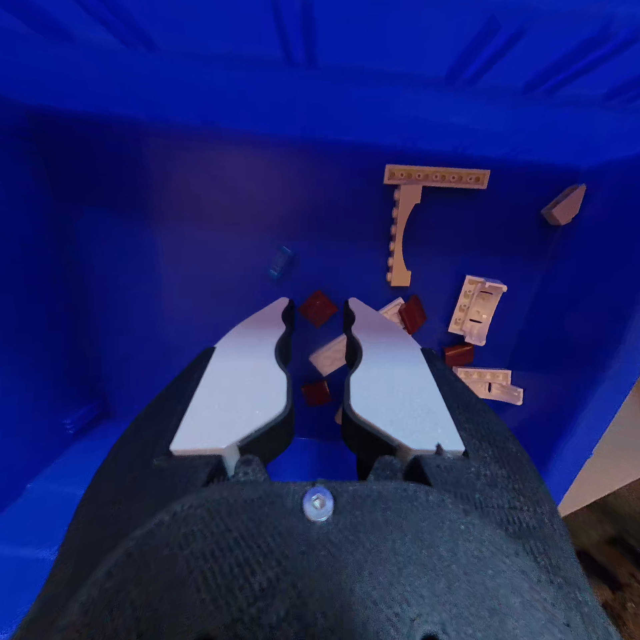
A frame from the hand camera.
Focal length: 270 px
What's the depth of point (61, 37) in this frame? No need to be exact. About 8 cm from the camera.
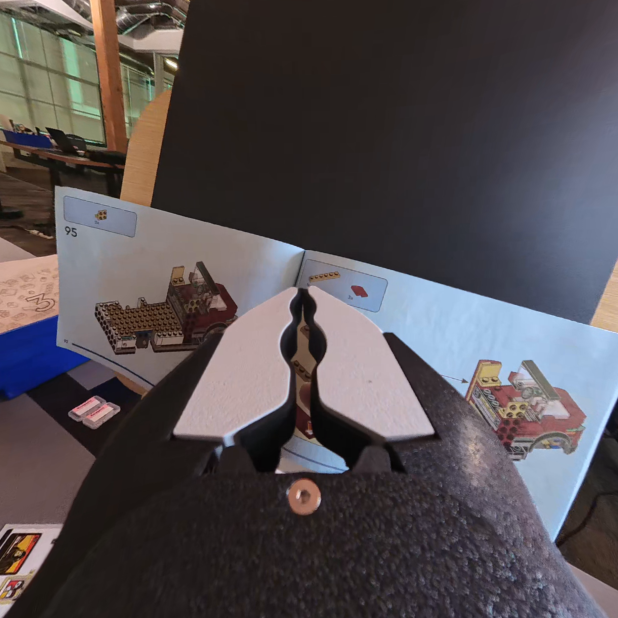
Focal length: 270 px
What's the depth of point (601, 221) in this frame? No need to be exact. About 14 cm from the camera.
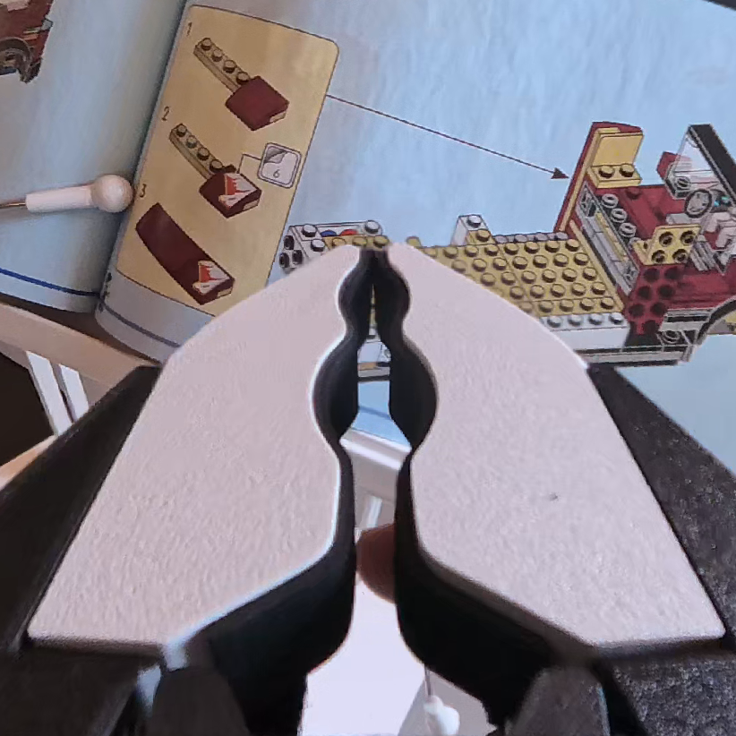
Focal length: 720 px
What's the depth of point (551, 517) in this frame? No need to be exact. About 8 cm from the camera.
